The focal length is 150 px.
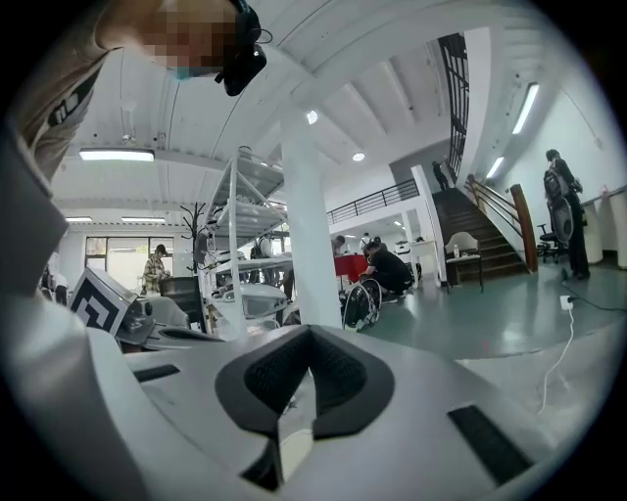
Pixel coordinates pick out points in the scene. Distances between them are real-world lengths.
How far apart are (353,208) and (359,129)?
3036mm

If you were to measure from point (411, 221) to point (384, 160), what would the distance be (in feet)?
8.369

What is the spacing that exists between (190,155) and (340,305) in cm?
270.4

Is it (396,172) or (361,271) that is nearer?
(361,271)

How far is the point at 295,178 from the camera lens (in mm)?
1064

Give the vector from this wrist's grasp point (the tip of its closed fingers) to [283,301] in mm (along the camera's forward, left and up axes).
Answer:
(973, 220, -348)

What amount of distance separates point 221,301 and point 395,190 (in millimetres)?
5885

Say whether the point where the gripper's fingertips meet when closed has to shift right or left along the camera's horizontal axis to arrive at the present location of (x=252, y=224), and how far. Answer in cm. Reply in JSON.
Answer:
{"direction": "left", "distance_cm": 57.6}

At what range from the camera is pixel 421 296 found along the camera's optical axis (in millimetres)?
1519

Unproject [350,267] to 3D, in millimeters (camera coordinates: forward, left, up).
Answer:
(2274, -577, -288)

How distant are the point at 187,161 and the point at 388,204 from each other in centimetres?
562.1

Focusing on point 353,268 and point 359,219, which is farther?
point 359,219

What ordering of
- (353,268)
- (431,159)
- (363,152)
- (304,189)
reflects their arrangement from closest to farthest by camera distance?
(304,189) → (353,268) → (431,159) → (363,152)

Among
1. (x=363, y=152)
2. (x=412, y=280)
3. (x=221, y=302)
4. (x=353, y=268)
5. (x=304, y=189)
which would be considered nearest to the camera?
(x=304, y=189)

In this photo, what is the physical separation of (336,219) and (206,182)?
519.2 centimetres

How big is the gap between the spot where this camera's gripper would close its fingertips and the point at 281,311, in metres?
1.012

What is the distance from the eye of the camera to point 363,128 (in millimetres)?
4145

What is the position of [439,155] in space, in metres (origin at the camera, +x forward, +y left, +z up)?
(3.681, -4.364, 3.275)

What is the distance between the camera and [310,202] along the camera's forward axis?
1063 millimetres

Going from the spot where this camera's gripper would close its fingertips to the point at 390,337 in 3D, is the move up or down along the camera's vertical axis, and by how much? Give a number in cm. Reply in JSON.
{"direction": "down", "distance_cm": 57.2}

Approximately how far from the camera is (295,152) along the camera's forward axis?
107.2cm

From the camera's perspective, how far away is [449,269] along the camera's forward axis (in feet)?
5.116

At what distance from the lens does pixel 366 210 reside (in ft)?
18.287

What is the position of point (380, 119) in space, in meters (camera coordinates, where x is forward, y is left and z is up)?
(3.773, -2.253, 4.357)

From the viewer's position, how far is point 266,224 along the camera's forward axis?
1428 mm

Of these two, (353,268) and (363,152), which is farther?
(363,152)

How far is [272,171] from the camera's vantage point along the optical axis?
1195 millimetres
